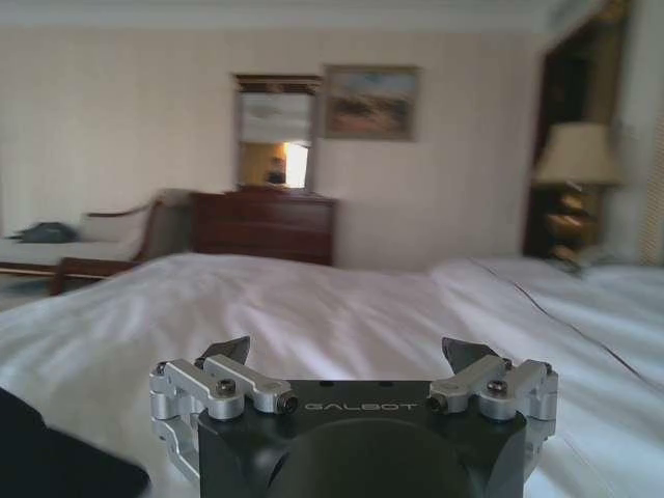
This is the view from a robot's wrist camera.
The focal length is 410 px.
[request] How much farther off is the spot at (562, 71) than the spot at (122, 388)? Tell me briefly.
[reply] With the spot at (122, 388) set to zero depth, the spot at (562, 71) sits at 2.51 m.
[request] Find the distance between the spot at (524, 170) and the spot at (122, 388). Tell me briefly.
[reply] The straight-line distance between the spot at (524, 170) and the spot at (122, 388) is 3.51 m.
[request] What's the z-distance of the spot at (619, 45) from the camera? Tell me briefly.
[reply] In this image, the depth of the spot at (619, 45) is roughly 2.19 m.
